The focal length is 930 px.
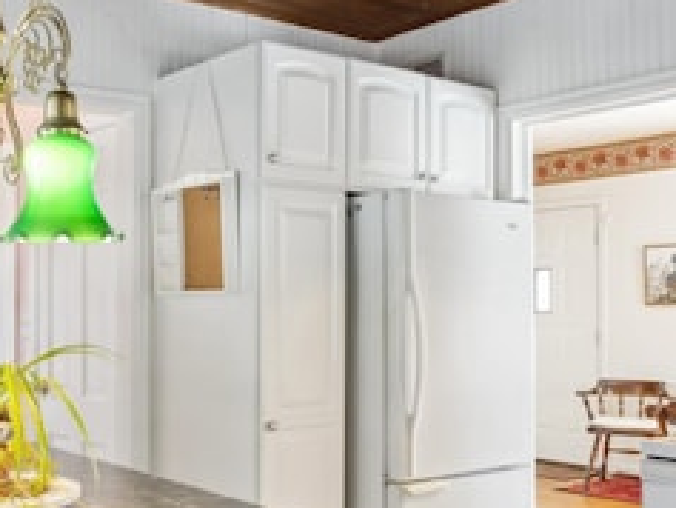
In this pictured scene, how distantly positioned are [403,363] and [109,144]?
1.45m

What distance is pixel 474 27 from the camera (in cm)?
428

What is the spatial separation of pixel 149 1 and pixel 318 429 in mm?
1806

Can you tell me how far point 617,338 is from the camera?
7942 millimetres

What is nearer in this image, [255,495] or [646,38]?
[255,495]

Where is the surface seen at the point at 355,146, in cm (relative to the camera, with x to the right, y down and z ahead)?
(4, -39, 361)

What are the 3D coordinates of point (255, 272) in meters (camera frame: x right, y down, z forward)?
(-0.29, 0.07, 3.27)

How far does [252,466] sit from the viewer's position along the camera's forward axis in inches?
126

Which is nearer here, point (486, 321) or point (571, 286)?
point (486, 321)

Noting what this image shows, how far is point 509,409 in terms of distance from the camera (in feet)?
12.5

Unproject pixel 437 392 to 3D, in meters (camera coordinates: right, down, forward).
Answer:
(0.34, 0.50, 3.52)

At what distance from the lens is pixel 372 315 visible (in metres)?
3.52

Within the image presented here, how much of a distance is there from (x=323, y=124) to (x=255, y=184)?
1.27 ft

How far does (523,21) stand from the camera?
413cm

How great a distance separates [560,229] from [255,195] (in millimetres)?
5387

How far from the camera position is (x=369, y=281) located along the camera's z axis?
139 inches

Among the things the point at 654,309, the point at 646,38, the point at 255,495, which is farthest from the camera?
the point at 654,309

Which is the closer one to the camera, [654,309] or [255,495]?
[255,495]

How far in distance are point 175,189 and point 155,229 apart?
19 centimetres

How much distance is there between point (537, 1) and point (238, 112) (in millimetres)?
1402

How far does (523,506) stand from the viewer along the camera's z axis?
151 inches

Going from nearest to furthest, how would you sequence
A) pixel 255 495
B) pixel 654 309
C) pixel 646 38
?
pixel 255 495 → pixel 646 38 → pixel 654 309

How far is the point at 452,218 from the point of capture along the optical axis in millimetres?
3605
